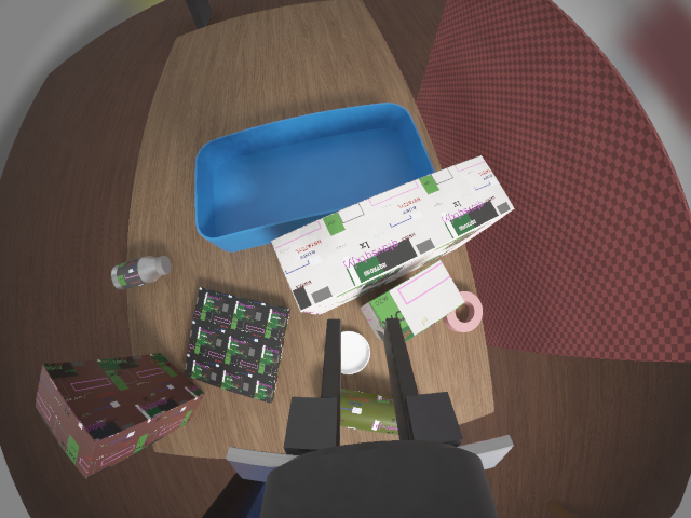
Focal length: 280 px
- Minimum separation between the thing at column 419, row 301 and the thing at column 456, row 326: 0.029 m
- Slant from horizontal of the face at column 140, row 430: 90 deg
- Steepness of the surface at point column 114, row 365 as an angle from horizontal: 90 deg
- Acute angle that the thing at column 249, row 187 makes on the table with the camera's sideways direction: 13 deg
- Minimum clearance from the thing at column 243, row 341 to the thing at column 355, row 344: 0.062 m
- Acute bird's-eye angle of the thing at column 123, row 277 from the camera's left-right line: 12 deg
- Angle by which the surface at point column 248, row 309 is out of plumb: 90 deg
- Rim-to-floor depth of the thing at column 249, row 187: 0.064 m
